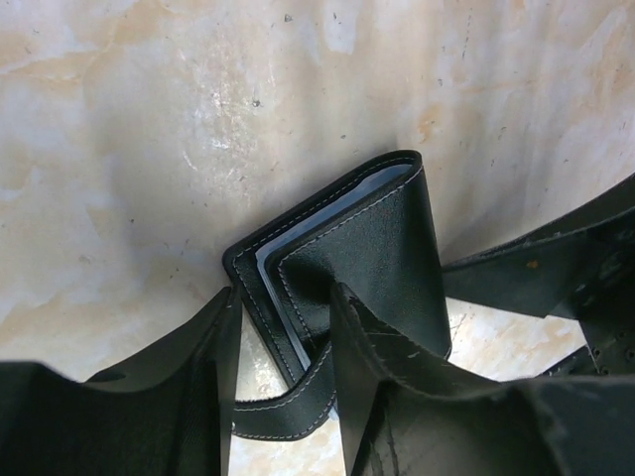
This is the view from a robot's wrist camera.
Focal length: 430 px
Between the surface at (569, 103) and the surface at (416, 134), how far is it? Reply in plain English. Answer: It comes to 4.0 inches.
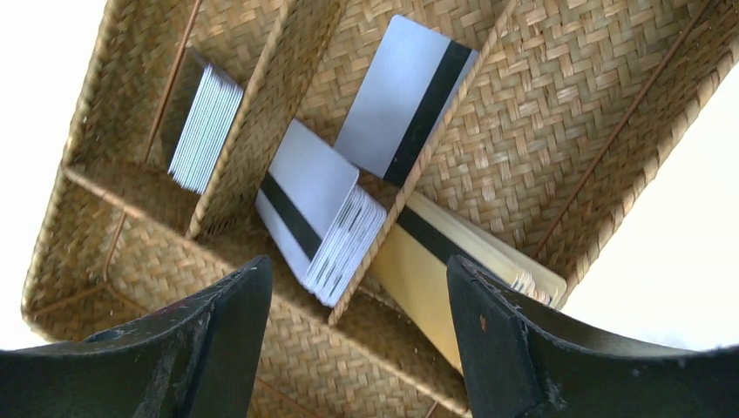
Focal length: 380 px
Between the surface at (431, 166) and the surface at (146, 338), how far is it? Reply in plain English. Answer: It comes to 6.9 inches.
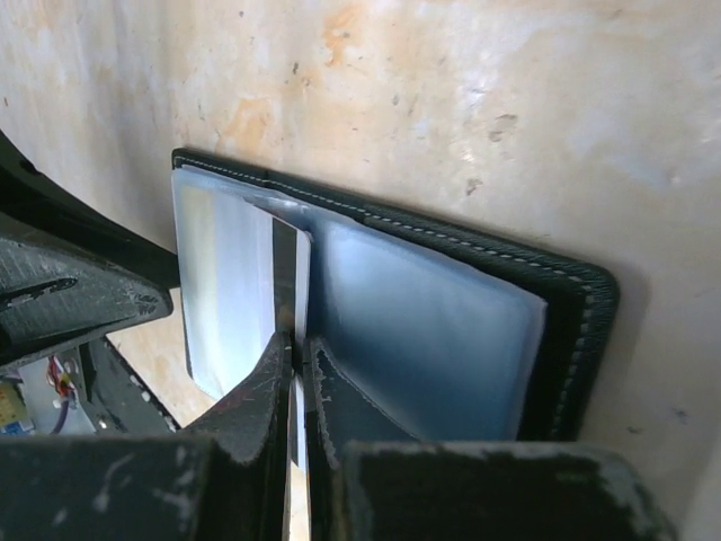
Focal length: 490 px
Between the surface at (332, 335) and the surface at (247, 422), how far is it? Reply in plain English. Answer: It comes to 2.3 inches.
